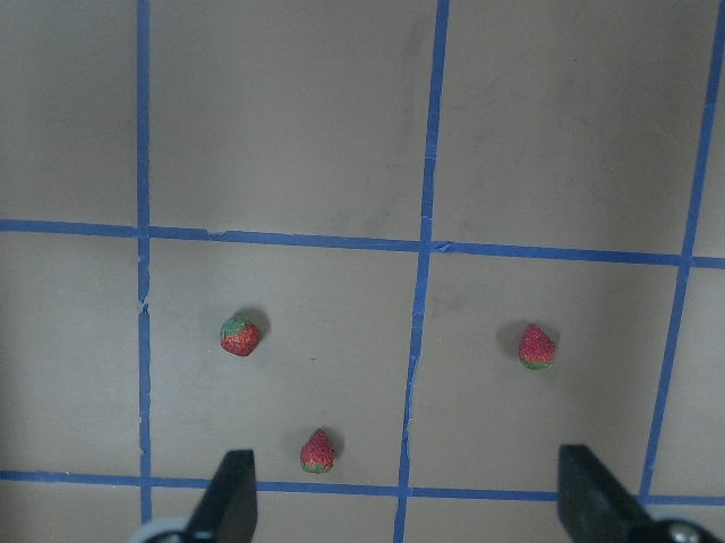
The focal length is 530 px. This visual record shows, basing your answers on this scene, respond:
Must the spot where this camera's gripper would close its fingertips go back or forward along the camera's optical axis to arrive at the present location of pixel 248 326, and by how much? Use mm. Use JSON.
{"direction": "forward", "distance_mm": 288}

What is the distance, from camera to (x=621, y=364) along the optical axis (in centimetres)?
48.8

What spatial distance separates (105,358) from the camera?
472mm

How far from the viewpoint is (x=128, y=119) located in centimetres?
43.7

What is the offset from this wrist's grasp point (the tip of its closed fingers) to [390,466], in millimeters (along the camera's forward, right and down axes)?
(339, 13, 126)

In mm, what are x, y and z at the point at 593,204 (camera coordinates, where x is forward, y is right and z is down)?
(460, 201, -61)

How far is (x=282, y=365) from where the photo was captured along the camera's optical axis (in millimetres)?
479

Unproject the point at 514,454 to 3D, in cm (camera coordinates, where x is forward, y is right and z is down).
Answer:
(50.1, 14.4, 17.3)

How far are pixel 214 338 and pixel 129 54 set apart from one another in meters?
0.249

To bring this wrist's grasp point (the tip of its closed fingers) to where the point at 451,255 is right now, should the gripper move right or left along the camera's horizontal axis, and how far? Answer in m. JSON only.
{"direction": "right", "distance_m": 0.065}

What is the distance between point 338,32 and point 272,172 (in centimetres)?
12.6

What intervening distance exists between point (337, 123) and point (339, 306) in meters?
0.158

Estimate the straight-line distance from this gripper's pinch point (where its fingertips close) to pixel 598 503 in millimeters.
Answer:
58

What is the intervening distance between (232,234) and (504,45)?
278mm

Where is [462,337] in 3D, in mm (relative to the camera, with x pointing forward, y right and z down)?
(479, 90, 59)

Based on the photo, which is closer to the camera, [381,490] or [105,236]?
[105,236]

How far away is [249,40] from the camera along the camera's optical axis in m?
0.429

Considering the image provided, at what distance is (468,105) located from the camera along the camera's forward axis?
44.3 cm

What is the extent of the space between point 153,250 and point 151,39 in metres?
0.174

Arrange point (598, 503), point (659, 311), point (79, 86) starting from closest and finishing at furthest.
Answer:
point (598, 503) < point (79, 86) < point (659, 311)

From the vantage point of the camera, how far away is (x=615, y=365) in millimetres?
488

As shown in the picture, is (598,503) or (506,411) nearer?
(598,503)

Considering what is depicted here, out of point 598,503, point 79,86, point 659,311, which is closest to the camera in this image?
point 598,503

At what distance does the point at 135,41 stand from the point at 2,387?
329 millimetres

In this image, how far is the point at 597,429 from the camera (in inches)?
19.64

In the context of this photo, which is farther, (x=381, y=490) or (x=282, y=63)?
(x=381, y=490)

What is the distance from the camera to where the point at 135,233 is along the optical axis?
454mm
